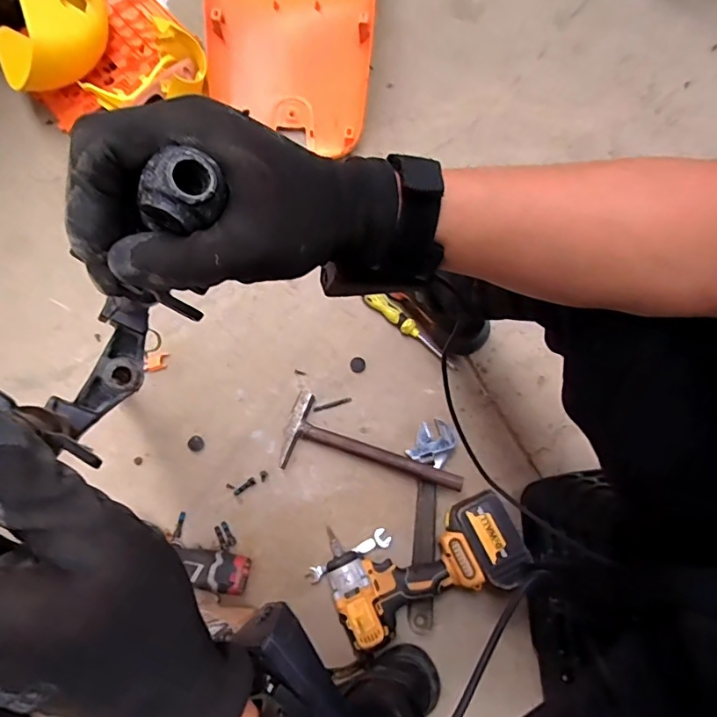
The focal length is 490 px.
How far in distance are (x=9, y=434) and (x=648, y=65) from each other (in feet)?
4.06

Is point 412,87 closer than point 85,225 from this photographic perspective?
No

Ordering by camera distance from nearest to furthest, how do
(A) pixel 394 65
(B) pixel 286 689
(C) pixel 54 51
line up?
(B) pixel 286 689 → (C) pixel 54 51 → (A) pixel 394 65

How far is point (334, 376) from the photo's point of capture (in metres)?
0.80

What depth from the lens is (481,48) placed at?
103.2 centimetres

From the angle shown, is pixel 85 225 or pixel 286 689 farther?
pixel 286 689

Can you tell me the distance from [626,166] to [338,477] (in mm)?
589

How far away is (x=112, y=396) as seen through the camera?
1.639 ft

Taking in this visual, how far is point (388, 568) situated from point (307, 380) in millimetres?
306

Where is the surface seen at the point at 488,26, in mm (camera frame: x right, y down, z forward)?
(278, -707, 1043)

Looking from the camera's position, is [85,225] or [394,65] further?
[394,65]

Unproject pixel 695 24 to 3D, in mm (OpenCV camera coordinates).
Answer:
(701, -695, 1018)

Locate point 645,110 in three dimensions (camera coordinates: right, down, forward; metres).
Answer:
(0.574, -0.497, 0.980)

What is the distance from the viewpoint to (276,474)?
2.471 ft

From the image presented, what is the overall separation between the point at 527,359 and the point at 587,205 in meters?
0.58

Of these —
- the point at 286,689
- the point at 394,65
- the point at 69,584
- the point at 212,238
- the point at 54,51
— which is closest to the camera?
the point at 69,584

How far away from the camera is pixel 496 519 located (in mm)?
659

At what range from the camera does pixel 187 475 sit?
75.6 cm

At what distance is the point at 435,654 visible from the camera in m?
0.67

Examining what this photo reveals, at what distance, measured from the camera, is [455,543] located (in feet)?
2.16

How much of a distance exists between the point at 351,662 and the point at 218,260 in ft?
2.08

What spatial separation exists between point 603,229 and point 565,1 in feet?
3.70

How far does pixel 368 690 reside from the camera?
1.703 ft
